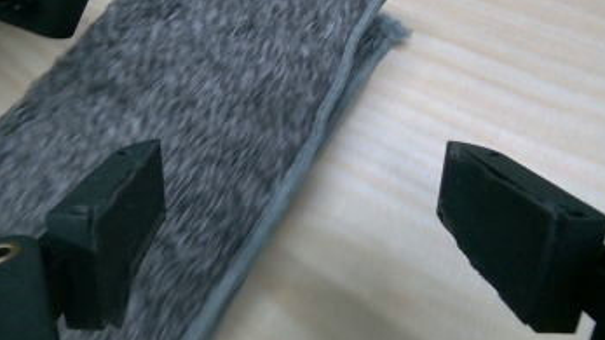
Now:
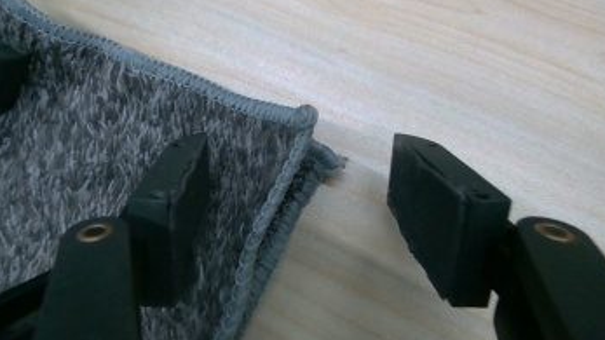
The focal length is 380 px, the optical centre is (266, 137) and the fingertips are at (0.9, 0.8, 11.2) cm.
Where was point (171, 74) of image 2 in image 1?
out of view
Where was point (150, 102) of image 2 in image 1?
out of view
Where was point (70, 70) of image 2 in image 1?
out of view
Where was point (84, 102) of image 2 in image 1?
out of view
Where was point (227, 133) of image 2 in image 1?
[330, 6]
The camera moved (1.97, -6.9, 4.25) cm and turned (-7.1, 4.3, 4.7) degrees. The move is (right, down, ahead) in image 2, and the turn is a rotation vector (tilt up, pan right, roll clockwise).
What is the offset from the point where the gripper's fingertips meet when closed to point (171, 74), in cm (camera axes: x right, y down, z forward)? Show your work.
In image 1: out of view, so can't triangulate
Estimated depth ≈ 10.4 cm
Right of the camera = (x - centre x) * depth / focal length = (171 - 266) * 10.4 / 380 = -2.6 cm
Down from the camera = (y - centre y) * depth / focal length = (74 - 137) * 10.4 / 380 = -1.7 cm
From the fingertips = (right, down, depth) - fingertips = (-2.6, -1.7, 10.4) - (0.9, 0.8, 11.2) = (-3.5, -2.5, -0.8) cm
Is that point where the fingertips would close? no
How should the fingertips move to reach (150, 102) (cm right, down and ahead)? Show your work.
In image 1: out of view, so can't triangulate
Estimated depth ≈ 10.2 cm
Right of the camera = (x - centre x) * depth / focal length = (150 - 266) * 10.2 / 380 = -3.1 cm
Down from the camera = (y - centre y) * depth / focal length = (102 - 137) * 10.2 / 380 = -0.9 cm
From the fingertips = (right, down, depth) - fingertips = (-3.1, -0.9, 10.2) - (0.9, 0.8, 11.2) = (-4.0, -1.7, -1.0) cm
Is that point where the fingertips would close? no
